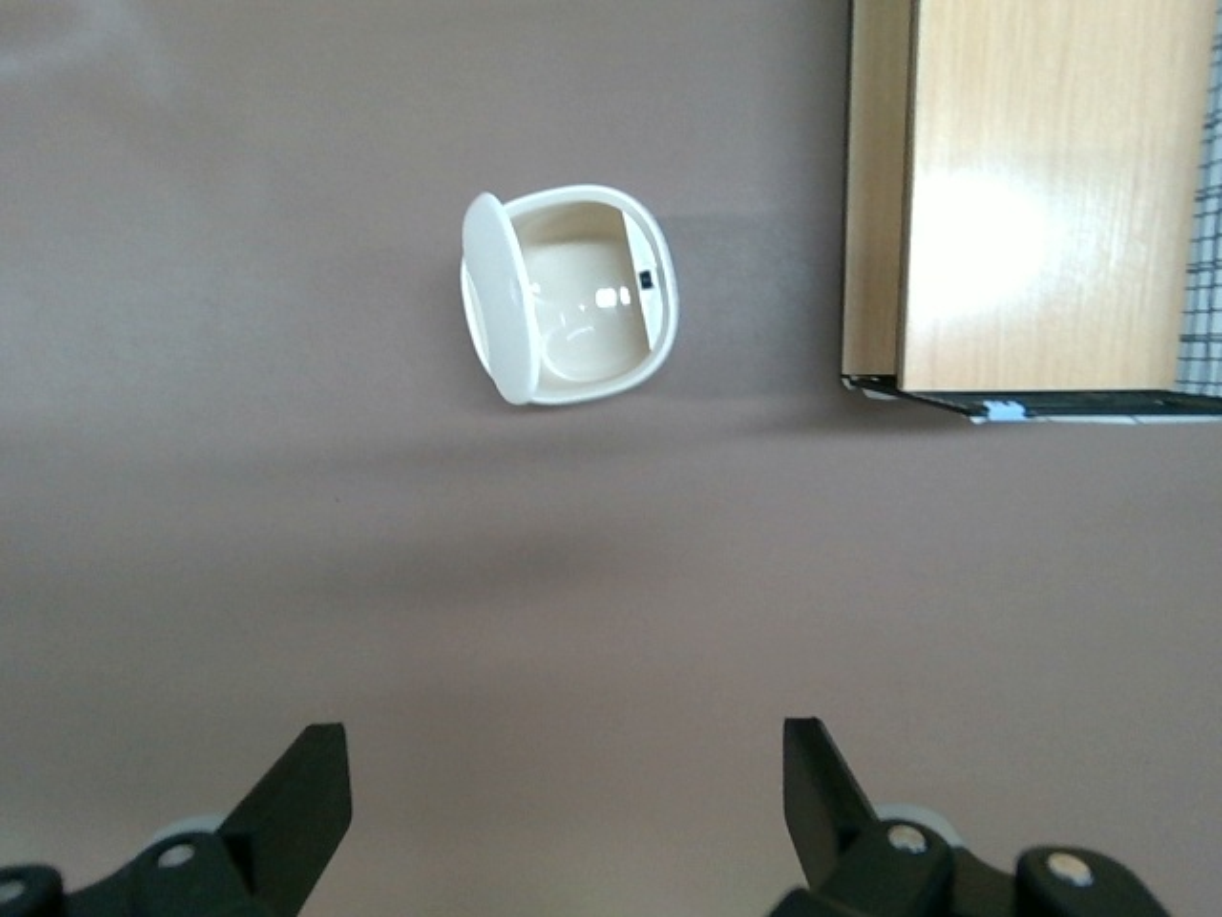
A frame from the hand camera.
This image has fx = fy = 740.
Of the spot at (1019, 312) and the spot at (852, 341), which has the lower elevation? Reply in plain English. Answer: Of the spot at (1019, 312) and the spot at (852, 341), the spot at (852, 341) is lower.
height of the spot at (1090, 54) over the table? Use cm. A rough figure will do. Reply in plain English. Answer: Relative to the table, the height of the spot at (1090, 54) is 16 cm.
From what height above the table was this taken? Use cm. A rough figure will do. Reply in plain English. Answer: The camera is 60 cm above the table.
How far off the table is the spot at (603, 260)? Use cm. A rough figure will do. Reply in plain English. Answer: Relative to the table, the height of the spot at (603, 260) is 11 cm.
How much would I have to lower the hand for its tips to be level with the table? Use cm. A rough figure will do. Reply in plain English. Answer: To bring its tips level with the table, the hand must descend 46 cm.
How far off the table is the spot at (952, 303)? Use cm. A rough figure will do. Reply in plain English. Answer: Measured up from the table, the spot at (952, 303) is at 16 cm.
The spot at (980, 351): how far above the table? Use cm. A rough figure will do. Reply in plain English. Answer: The spot at (980, 351) is 16 cm above the table.
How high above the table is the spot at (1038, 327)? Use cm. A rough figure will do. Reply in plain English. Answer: Measured up from the table, the spot at (1038, 327) is at 16 cm.
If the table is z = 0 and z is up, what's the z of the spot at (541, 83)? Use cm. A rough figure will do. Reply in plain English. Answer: Measured up from the table, the spot at (541, 83) is at 0 cm.
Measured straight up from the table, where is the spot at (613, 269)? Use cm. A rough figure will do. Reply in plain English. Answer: Measured up from the table, the spot at (613, 269) is at 11 cm.
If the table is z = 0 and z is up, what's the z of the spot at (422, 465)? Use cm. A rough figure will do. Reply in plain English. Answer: Measured up from the table, the spot at (422, 465) is at 0 cm.
